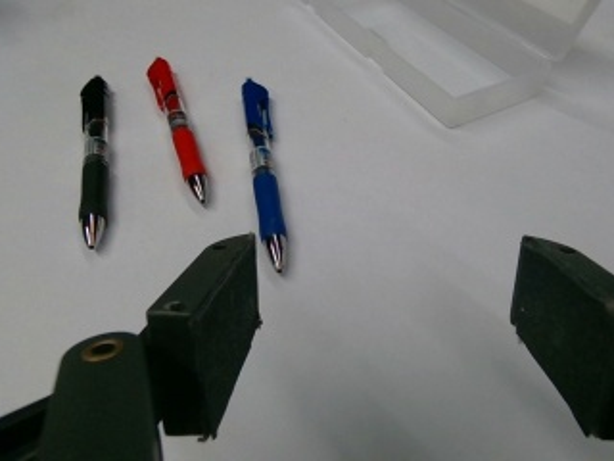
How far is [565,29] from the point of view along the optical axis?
228mm

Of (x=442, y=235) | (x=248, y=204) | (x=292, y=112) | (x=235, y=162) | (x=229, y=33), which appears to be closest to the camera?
(x=442, y=235)

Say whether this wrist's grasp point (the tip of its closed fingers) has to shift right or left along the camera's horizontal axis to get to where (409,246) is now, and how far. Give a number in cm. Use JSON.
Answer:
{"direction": "right", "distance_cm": 2.6}

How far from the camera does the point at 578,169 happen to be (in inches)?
7.86

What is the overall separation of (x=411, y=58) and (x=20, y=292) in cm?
25.7

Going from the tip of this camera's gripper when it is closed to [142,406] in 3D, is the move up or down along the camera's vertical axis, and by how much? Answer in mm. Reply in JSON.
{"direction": "down", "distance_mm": 16}

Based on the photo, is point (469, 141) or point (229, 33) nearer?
point (469, 141)

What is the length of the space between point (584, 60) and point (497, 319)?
0.215 m

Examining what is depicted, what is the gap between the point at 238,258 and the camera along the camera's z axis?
3.44 inches

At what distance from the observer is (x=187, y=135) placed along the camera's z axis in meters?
0.230

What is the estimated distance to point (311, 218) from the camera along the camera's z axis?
19.7 centimetres

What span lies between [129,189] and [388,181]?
133mm

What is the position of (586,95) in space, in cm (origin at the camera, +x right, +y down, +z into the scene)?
(17.0, -8.3, 23.8)

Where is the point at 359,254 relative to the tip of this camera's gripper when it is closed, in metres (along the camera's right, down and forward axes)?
(0.004, 0.004, 0.070)

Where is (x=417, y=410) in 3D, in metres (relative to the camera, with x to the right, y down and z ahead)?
(0.037, 0.060, 0.137)

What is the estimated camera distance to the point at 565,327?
3.05 inches

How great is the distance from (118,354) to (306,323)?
0.102 m

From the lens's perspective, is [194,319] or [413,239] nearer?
[194,319]

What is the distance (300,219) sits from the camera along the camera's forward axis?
0.197 metres

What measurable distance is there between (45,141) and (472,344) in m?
0.258

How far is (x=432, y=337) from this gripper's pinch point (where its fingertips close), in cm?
6.0

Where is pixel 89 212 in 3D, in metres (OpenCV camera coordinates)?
(-0.099, -0.008, 0.201)

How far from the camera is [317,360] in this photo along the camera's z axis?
152 millimetres

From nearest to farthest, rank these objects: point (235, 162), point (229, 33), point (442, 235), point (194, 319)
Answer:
point (194, 319)
point (442, 235)
point (235, 162)
point (229, 33)

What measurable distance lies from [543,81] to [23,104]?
32.7 cm

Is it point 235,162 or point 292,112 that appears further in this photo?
point 292,112

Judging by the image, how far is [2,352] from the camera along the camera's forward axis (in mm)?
170
